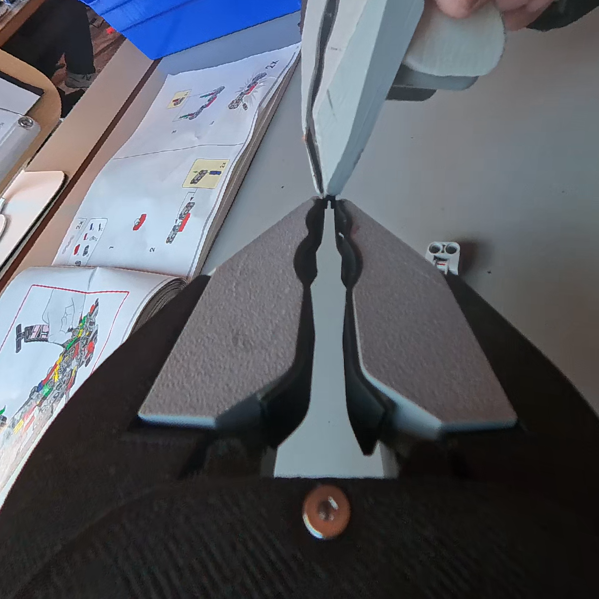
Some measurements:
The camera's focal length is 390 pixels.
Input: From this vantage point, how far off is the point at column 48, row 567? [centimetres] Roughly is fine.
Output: 5
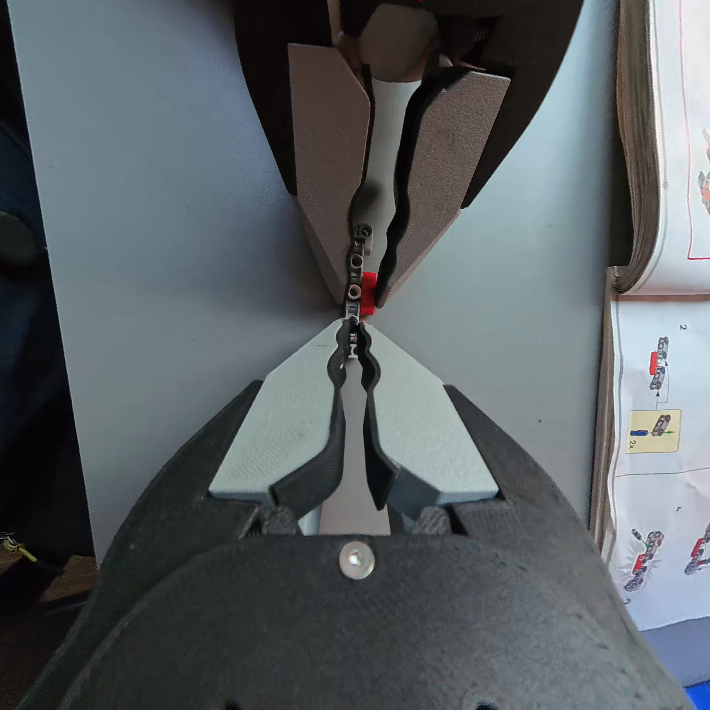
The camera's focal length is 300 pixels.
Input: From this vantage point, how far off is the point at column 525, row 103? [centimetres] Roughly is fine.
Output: 9
